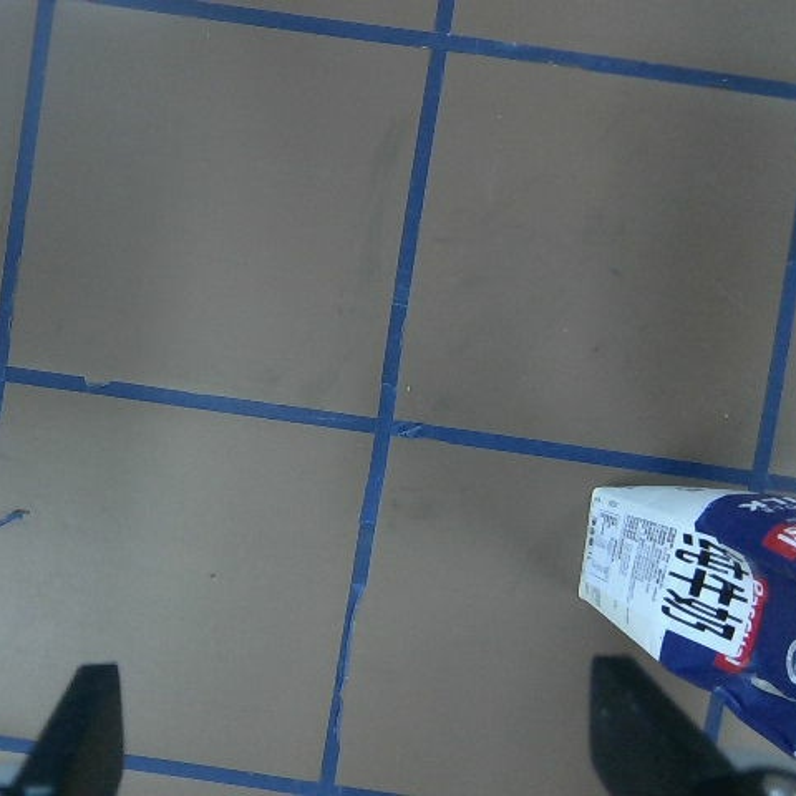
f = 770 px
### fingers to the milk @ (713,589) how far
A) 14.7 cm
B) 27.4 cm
B)

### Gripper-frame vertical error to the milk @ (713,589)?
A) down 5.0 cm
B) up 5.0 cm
A)

